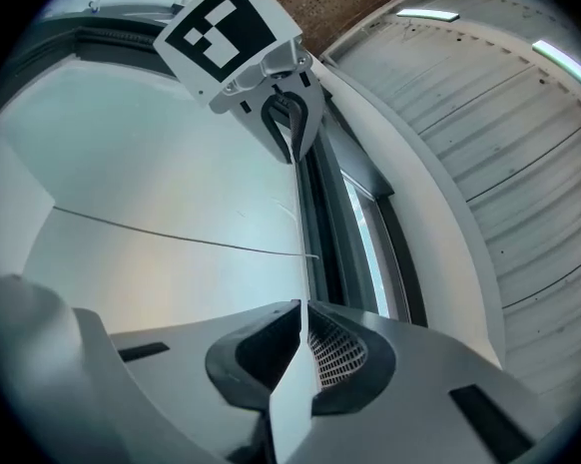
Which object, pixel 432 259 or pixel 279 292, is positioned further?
pixel 432 259

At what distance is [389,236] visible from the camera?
75.1 centimetres

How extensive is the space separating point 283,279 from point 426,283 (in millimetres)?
812

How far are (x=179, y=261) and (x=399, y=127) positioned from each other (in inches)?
59.01

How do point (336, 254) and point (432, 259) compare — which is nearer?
point (336, 254)

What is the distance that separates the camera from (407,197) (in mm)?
737

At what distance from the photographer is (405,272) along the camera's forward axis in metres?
0.659

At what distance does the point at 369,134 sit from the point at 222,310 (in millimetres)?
1438

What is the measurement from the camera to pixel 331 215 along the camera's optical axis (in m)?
0.209

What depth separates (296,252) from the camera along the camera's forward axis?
27.5cm

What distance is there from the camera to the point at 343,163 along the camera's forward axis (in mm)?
572

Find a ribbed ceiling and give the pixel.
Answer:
(518, 170)

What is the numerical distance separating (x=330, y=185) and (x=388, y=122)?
1241mm

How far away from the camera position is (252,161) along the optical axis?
0.949ft

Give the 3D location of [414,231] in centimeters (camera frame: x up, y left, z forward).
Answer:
(0.0, -68.9, 68.3)

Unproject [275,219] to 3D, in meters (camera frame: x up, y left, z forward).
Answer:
(0.024, 0.028, 0.273)

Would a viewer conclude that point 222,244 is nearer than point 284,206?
Yes

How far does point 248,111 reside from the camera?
11.2cm
